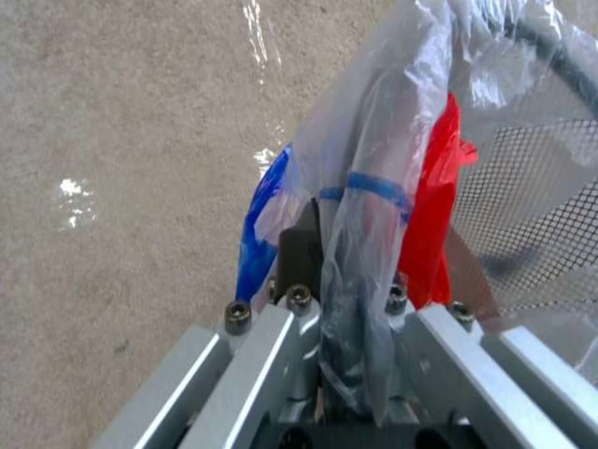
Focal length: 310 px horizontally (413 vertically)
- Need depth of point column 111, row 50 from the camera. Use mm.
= 370
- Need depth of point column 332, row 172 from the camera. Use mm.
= 116
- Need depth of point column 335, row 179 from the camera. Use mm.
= 115
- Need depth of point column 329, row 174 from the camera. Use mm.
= 118
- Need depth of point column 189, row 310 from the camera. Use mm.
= 352
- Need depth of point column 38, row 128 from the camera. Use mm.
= 326
